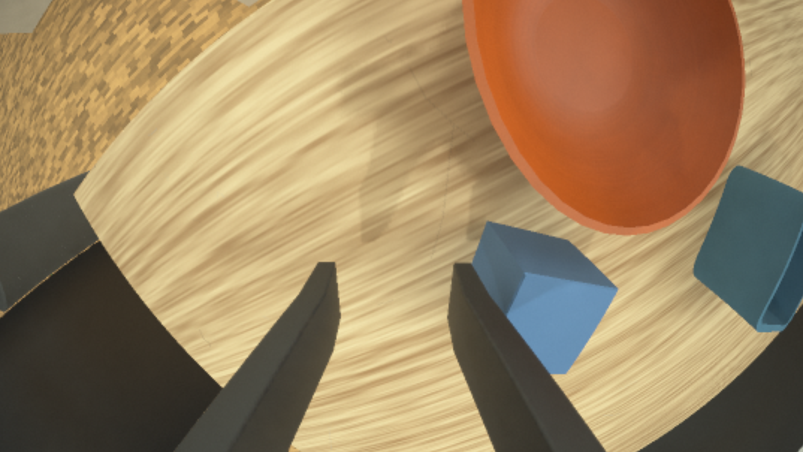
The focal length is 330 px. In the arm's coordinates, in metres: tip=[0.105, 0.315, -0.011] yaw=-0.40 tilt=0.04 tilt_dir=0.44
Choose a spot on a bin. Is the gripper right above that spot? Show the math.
Bin: at (739, 249)
Where the gripper would land: (392, 245)
Error right in the image ≈ 0.208 m
Error up in the image ≈ 0.006 m
Image right, in the arm's axes = (cos(yaw), sin(yaw)) = (cos(-0.40), sin(-0.40)) = (0.921, -0.389)
Image up, in the arm's axes = (-sin(yaw), cos(yaw)) = (0.389, 0.921)
Move = error right · image right + error up · image up = 0.208 · (0.921, -0.389) + 0.006 · (0.389, 0.921) = (0.194, -0.075) m
Goal = tip + move = (0.105, 0.315) + (0.194, -0.075) = (0.299, 0.240) m
Distance to move = √(0.194² + (-0.075)²) = 0.208 m
Lined up (within 0.02 m)? 0.208 ≥ 0.02, so no
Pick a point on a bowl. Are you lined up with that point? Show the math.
Bowl: at (603, 48)
Where the gripper would land: (392, 245)
Error right in the image ≈ 0.090 m
Error up in the image ≈ 0.092 m
Image right, in the arm's axes = (cos(yaw), sin(yaw)) = (cos(-0.40), sin(-0.40)) = (0.921, -0.389)
Image up, in the arm's axes = (-sin(yaw), cos(yaw)) = (0.389, 0.921)
Move = error right · image right + error up · image up = 0.090 · (0.921, -0.389) + 0.092 · (0.389, 0.921) = (0.119, 0.050) m
Goal = tip + move = (0.105, 0.315) + (0.119, 0.050) = (0.224, 0.365) m
Distance to move = √(0.119² + 0.050²) = 0.129 m
Lined up (within 0.02 m)? 0.129 ≥ 0.02, so no
